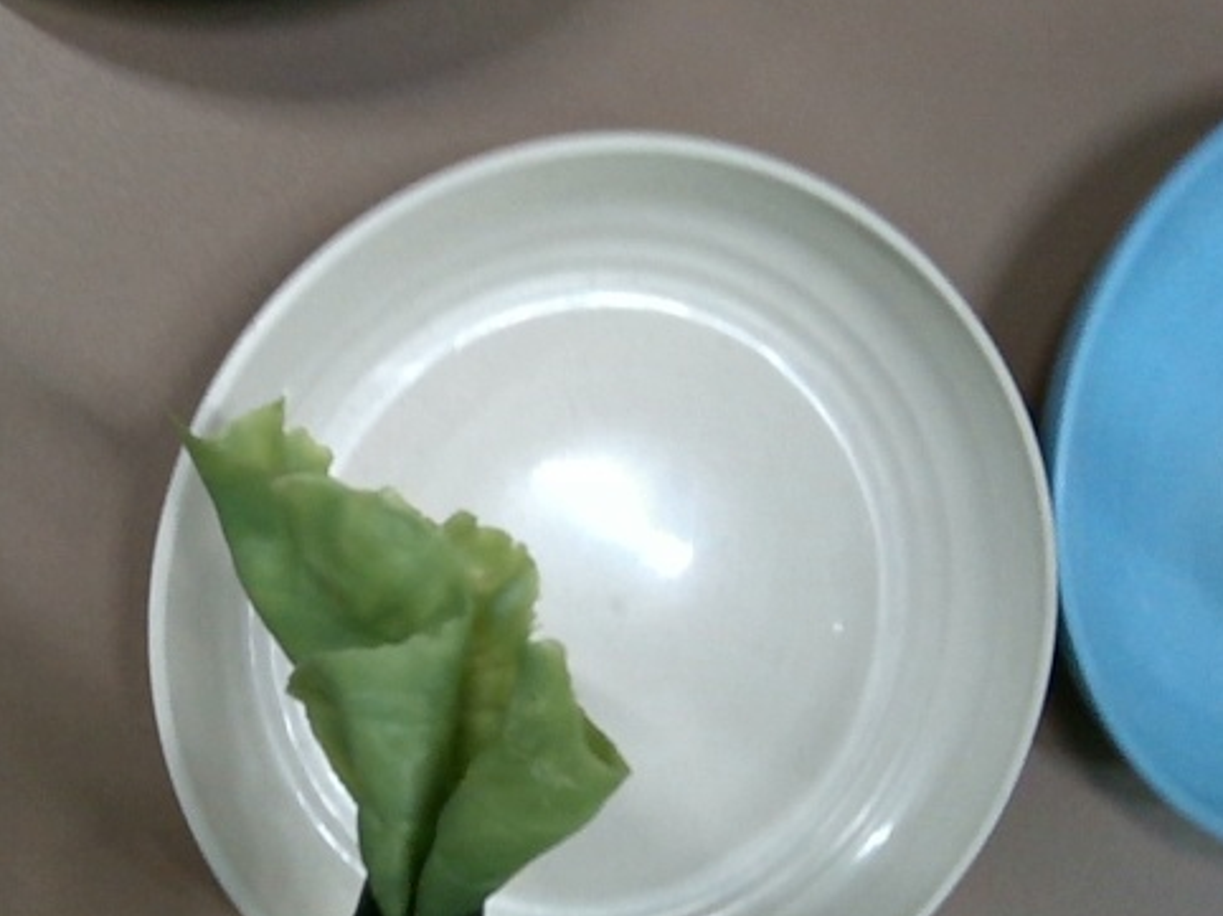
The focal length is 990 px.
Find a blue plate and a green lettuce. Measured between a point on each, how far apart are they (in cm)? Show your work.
Blue plate: at (1176, 384), depth: about 24.6 cm
Green lettuce: at (447, 721), depth: about 12.6 cm
Offset across the image: about 18.9 cm
Depth offset = 24.6 - 12.6 = 12.0 cm
Straight-line distance = sqrt(offset across the image^2 + depth offset^2) = sqrt(18.9^2 + 12.0^2) = 22.4 cm
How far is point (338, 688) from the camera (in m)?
0.13
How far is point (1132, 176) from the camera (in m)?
0.24
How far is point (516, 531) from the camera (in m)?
0.21
